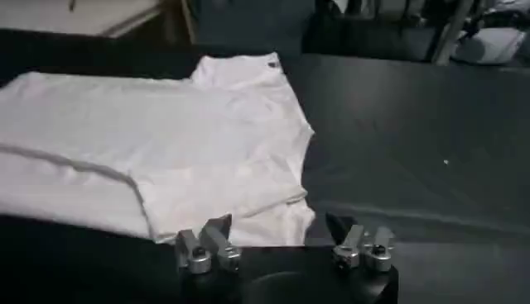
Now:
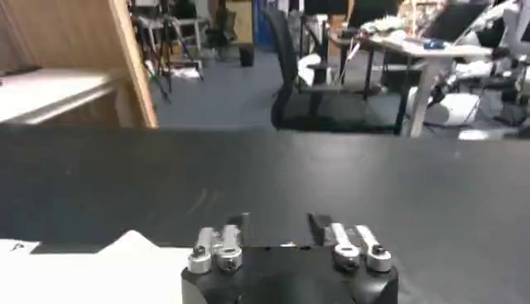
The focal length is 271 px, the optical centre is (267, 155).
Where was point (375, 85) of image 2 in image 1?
[414, 14]
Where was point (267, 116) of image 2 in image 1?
[297, 42]
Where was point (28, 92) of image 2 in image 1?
[101, 10]
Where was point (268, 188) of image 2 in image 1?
[302, 89]
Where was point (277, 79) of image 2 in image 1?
[308, 6]
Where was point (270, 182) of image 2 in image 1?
[303, 85]
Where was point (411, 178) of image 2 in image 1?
[400, 89]
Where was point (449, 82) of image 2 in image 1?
[486, 15]
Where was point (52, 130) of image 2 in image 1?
[140, 43]
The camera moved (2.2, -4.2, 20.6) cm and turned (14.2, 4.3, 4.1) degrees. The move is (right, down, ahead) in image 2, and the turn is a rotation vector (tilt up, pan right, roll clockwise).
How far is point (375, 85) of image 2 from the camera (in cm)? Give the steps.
In image 1: (414, 14)
Lens distortion: small
With the camera's turn undone = (414, 14) rotated by (-14.2, -4.3, -4.1) degrees = (370, 86)
Disparity in x = 370 - 375 = -5 px, too small to triangulate
Depth by eye ≈ 359.5 cm
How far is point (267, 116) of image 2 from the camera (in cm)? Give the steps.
In image 1: (297, 42)
Lens distortion: small
With the camera's turn undone = (297, 42) rotated by (-14.2, -4.3, -4.1) degrees = (270, 114)
Disparity in x = 270 - 267 = 3 px, too small to triangulate
Depth by eye ≈ 297.9 cm
